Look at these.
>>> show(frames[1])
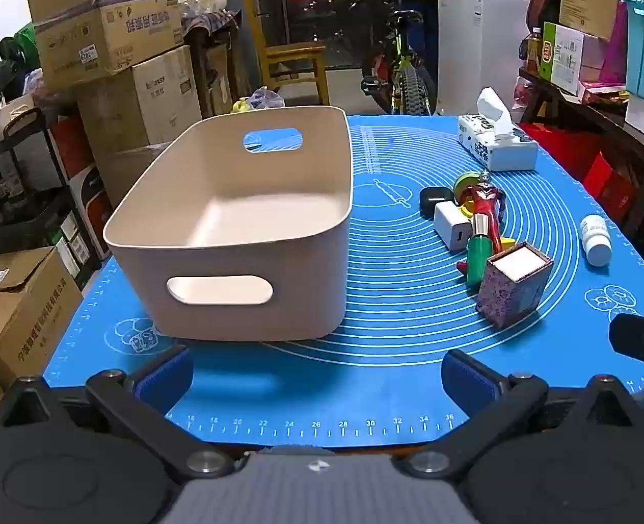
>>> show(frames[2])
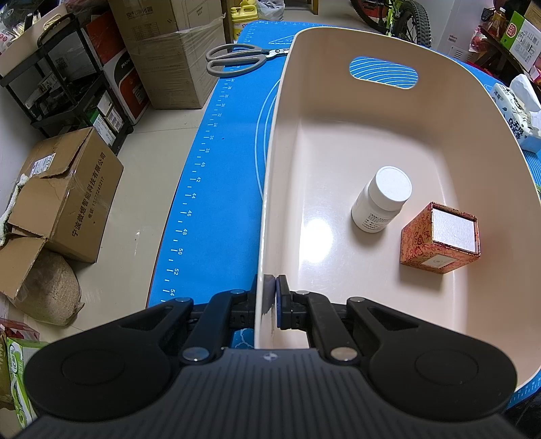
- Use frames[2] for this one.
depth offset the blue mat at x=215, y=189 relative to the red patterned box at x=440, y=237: 92 mm
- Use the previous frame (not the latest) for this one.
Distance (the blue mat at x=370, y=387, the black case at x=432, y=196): 266 mm
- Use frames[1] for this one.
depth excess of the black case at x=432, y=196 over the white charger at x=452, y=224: 66 mm
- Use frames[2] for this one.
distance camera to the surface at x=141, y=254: 693 mm
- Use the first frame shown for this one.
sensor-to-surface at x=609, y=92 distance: 786 mm
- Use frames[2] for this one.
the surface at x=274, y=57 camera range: 349 mm
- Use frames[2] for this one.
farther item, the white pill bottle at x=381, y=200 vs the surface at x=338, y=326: the white pill bottle at x=381, y=200
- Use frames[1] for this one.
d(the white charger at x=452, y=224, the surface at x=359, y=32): 3242 mm
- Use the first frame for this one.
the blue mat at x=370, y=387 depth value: 283 mm
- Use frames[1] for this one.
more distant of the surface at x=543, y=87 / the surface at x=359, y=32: the surface at x=359, y=32
